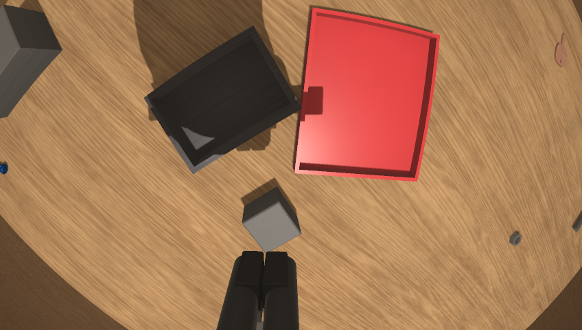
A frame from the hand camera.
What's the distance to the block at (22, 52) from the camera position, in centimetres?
15.9 cm
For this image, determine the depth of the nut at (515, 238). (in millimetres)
307 mm
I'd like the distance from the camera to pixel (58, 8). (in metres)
0.197 m
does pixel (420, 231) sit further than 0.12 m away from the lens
yes
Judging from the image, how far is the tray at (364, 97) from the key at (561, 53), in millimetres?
285 mm
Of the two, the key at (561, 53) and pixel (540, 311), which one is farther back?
pixel (540, 311)
